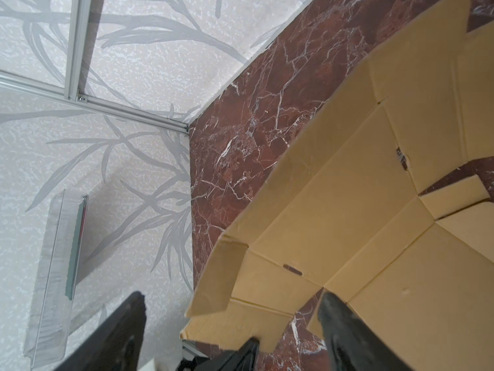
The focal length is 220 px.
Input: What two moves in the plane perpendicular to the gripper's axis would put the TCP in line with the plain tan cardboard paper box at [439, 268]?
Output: 24.4cm right / 11.6cm down
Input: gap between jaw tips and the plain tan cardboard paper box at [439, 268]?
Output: 29.5cm
